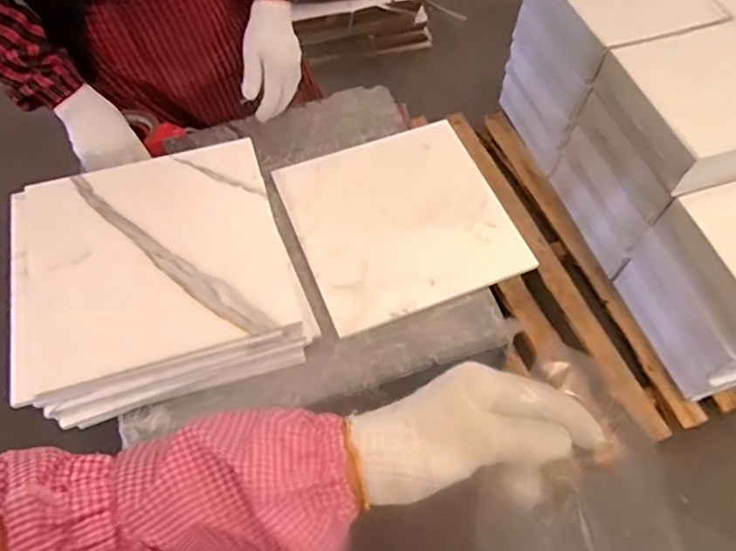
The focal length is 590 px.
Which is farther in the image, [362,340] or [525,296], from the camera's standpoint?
[525,296]

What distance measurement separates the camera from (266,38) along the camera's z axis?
0.844 meters

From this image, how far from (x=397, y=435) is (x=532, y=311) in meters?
1.085

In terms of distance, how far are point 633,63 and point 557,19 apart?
0.238 metres

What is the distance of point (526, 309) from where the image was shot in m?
1.367

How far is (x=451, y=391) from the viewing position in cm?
35.2

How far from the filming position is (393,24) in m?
1.877

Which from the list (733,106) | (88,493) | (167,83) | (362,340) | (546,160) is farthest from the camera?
(546,160)

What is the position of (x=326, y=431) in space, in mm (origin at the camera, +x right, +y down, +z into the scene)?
(-24, 91, 347)

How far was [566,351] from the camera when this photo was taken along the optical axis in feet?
4.430

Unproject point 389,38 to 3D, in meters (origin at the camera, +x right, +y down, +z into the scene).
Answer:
(0.072, -0.770, 1.921)

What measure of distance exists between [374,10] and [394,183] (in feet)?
3.683

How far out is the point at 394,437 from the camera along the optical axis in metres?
0.342

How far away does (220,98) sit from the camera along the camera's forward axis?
0.939 m

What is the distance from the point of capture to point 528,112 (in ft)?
5.196

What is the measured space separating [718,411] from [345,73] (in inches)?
58.14

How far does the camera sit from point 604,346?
1343 mm

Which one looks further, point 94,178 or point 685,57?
point 685,57

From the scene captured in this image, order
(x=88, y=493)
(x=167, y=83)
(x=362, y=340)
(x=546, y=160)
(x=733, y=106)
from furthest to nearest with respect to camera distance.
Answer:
(x=546, y=160), (x=733, y=106), (x=167, y=83), (x=362, y=340), (x=88, y=493)

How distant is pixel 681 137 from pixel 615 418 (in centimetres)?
60.4

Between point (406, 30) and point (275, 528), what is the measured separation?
1853 millimetres

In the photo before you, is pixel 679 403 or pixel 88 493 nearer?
pixel 88 493

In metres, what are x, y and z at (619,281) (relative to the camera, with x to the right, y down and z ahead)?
(0.591, 0.013, 1.373)
